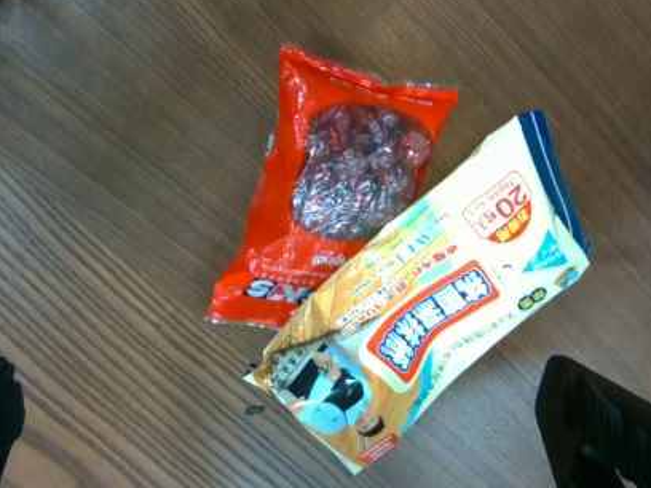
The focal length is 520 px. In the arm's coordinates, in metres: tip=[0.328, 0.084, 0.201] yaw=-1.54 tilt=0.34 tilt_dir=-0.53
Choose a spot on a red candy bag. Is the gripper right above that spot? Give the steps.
Red candy bag: at (355, 136)
Where the gripper would land: (211, 199)
Offset right in the picture ≈ 0.074 m
Offset up in the picture ≈ 0.038 m
Picture right, in the arm's axes = (cos(yaw), sin(yaw)) = (cos(-1.54), sin(-1.54)) = (0.031, -1.000)
Picture up, in the arm's axes = (-sin(yaw), cos(yaw)) = (1.000, 0.031)
Move = offset right × picture right + offset up × picture up = 0.074 × (0.031, -1.000) + 0.038 × (1.000, 0.031) = (0.040, -0.073) m
New position = tip + move = (0.328, 0.084) + (0.040, -0.073) = (0.368, 0.011) m
Length of the move = √(0.040² + (-0.073)²) = 0.083 m
Lined up (within 0.02 m)? 0.083 ≥ 0.02, so no
